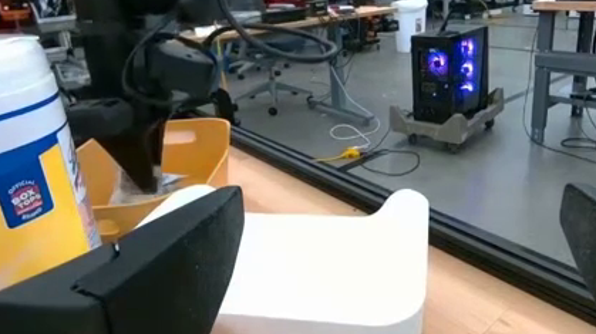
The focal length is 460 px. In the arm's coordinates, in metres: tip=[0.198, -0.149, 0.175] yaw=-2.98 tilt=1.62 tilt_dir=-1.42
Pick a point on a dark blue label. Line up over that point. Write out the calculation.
Dark blue label: pixel (20, 186)
Going straight down, the gripper lands: below the picture
Gap right in the picture ≈ -0.133 m
Gap up in the picture ≈ 0.052 m
Picture right, in the arm's axes = (cos(yaw), sin(yaw)) = (cos(-2.98), sin(-2.98)) = (-0.987, -0.161)
Picture up, in the arm's axes = (-sin(yaw), cos(yaw)) = (0.161, -0.987)
Move = gap right × picture right + gap up × picture up = -0.133 × (-0.987, -0.161) + 0.052 × (0.161, -0.987) = (0.140, -0.030) m
Goal = tip + move = (0.198, -0.149) + (0.140, -0.030) = (0.338, -0.179) m
Distance to move = √(0.140² + (-0.030)²) = 0.143 m
Lined up before moving (within 0.02 m)? 0.143 ≥ 0.02, so no
